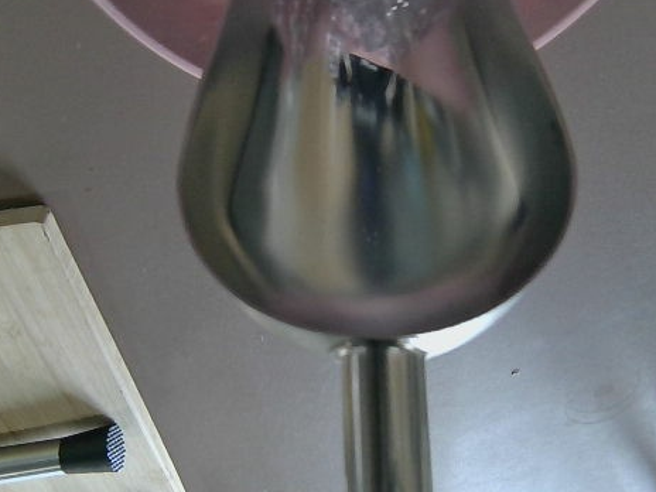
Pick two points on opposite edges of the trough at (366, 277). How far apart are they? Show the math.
True span ≈ 6.0 cm
Opposite edges: (215, 277), (533, 277)
Apparent span = 533 - 215 = 318 px
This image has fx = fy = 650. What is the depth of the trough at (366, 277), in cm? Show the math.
Distance from the camera = focal length × true span / apparent span = 650 × 6.0 / 318 = 12.3 cm
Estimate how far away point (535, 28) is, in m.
0.219
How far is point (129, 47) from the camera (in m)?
0.299
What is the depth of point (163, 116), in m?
0.323
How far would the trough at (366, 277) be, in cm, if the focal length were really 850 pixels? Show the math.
Distance from the camera = focal length × true span / apparent span = 850 × 6.0 / 318 = 16.0 cm
